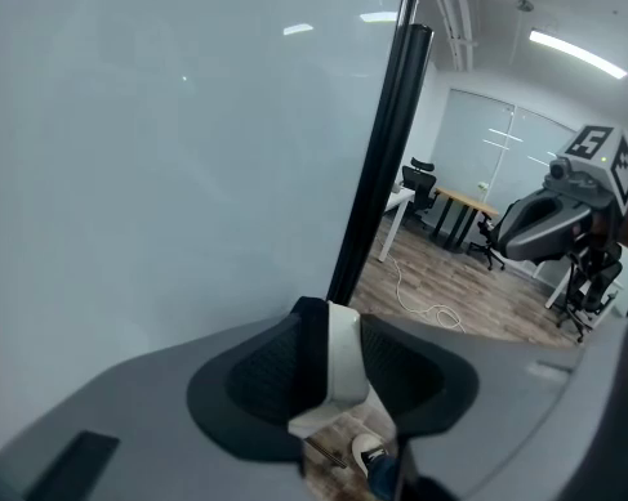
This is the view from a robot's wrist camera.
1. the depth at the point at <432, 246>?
241.8 cm
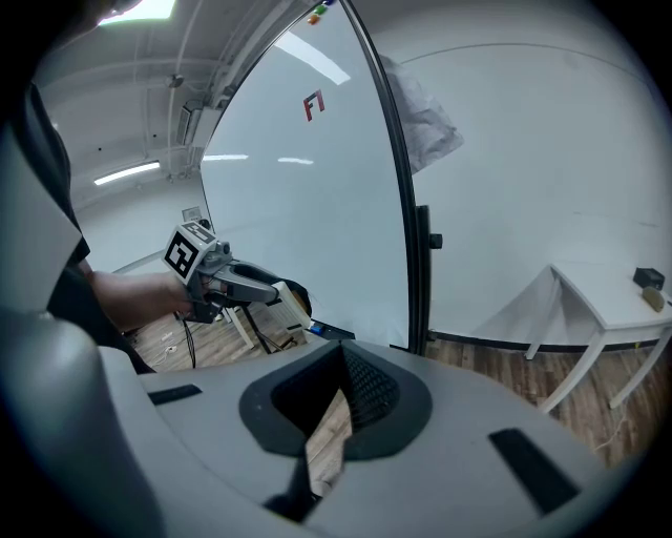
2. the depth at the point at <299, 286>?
28.9 cm
